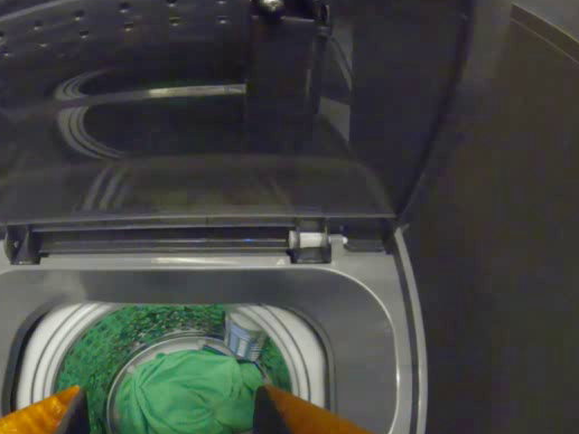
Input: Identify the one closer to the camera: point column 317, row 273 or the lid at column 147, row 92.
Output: the lid at column 147, row 92
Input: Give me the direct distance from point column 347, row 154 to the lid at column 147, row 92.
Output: 11.3 centimeters
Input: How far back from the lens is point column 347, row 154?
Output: 20.2 centimeters
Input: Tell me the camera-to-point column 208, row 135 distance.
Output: 18.1 centimeters
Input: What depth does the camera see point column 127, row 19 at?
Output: 12.2 centimeters
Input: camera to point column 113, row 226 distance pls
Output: 21.4 centimeters
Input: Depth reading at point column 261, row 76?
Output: 15.9 centimeters
